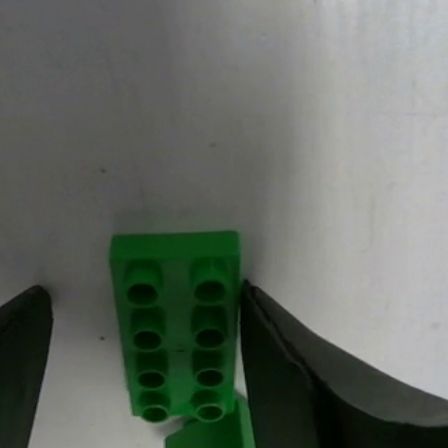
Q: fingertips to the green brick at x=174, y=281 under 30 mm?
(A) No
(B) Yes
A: B
